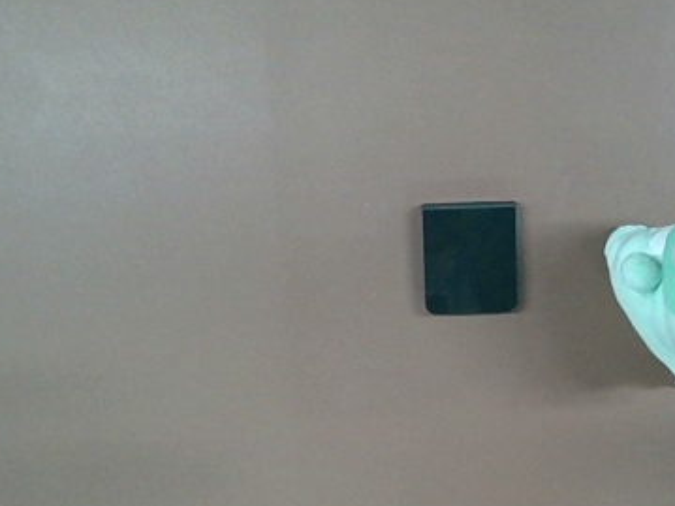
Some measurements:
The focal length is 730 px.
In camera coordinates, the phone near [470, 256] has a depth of 54.8 cm.
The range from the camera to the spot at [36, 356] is 61.9 cm.
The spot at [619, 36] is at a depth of 52.5 cm.
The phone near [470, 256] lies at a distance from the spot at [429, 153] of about 8.4 cm.
